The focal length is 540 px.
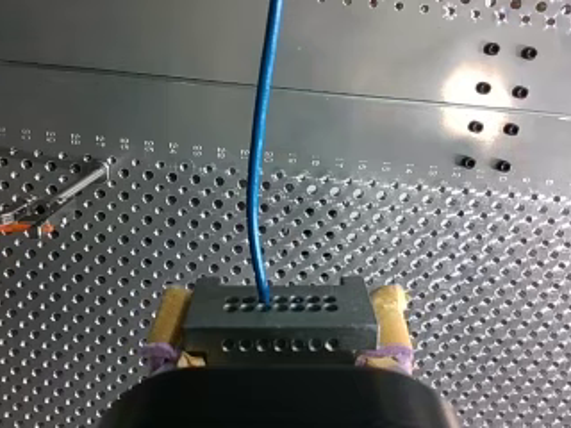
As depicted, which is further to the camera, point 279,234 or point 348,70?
point 279,234

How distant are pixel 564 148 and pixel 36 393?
0.525 m

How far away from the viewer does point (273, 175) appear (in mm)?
456

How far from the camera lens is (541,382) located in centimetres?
52.0

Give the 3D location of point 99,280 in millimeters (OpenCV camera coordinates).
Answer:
(-168, 60, 480)

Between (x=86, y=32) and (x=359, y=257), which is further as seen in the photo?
(x=359, y=257)

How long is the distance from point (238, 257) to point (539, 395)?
324mm

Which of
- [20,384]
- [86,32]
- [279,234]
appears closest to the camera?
[86,32]

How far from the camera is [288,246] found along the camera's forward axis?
1.554 feet

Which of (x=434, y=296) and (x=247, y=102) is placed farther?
(x=434, y=296)

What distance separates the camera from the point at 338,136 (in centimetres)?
44.7

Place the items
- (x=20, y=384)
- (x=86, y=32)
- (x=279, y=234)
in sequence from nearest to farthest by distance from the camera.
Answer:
(x=86, y=32) < (x=279, y=234) < (x=20, y=384)

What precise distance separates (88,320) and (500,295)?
37.8cm

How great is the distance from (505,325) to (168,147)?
0.346 metres

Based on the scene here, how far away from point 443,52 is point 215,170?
0.206 metres

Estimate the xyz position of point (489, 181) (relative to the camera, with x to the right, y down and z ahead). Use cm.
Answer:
(17.3, -2.8, 46.2)

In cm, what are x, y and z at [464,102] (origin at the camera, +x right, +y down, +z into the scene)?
(14.5, -9.0, 44.3)

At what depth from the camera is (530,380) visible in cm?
52.1

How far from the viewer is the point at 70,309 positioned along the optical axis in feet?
1.591

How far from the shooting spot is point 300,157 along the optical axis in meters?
0.452

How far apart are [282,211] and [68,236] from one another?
0.615ft

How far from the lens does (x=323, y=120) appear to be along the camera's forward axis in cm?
44.3

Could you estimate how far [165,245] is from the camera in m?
0.470
